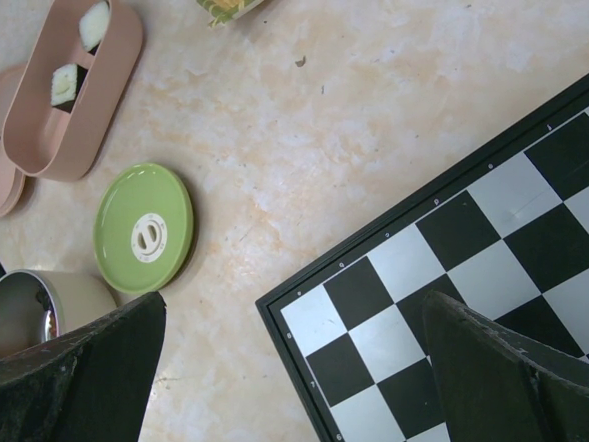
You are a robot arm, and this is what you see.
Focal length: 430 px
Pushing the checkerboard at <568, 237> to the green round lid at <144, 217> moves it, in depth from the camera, farther
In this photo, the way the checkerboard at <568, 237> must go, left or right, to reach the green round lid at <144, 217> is left.
